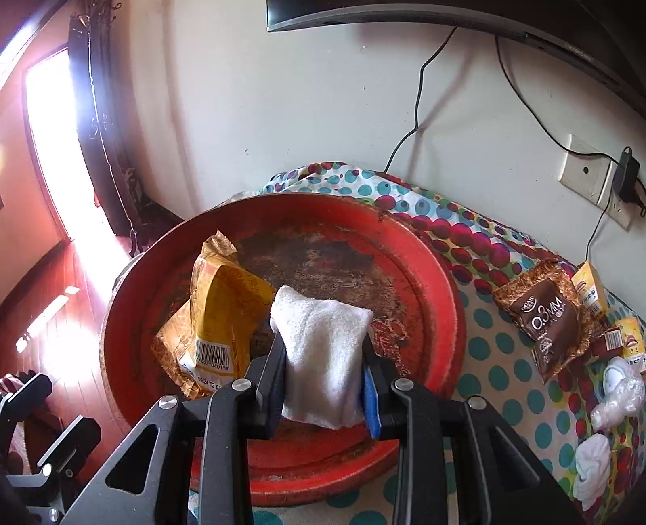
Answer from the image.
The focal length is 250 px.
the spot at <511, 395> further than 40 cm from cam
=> No.
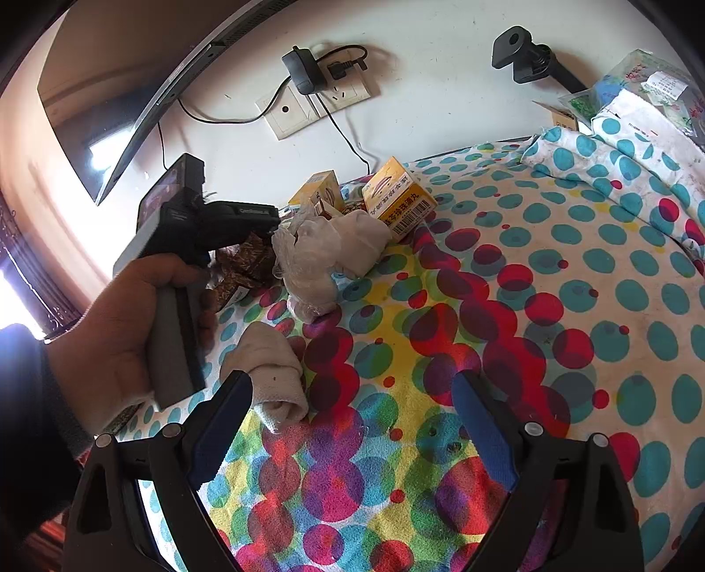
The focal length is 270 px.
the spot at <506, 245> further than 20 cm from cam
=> No.
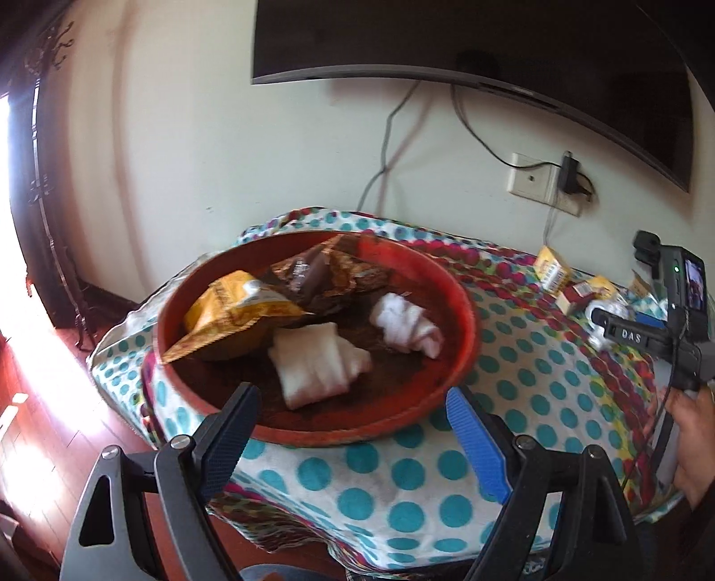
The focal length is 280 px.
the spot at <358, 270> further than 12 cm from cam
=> Yes.
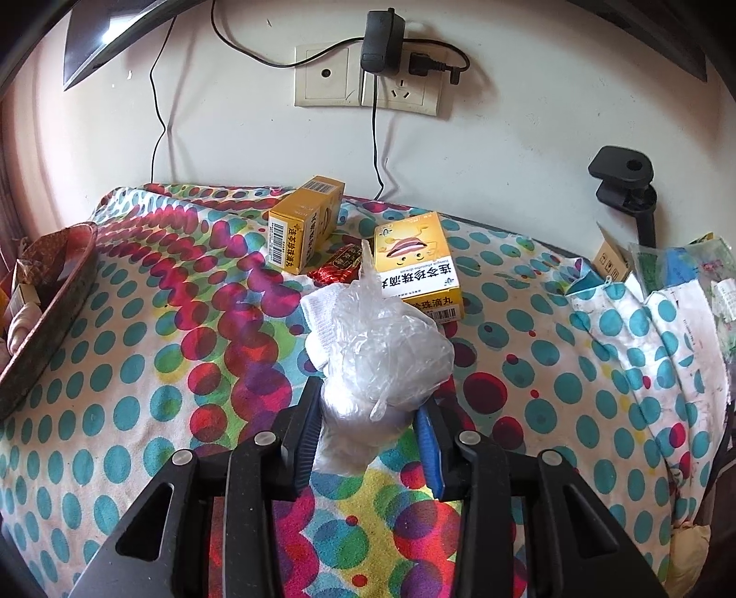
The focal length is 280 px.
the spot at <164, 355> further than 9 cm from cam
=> Yes.
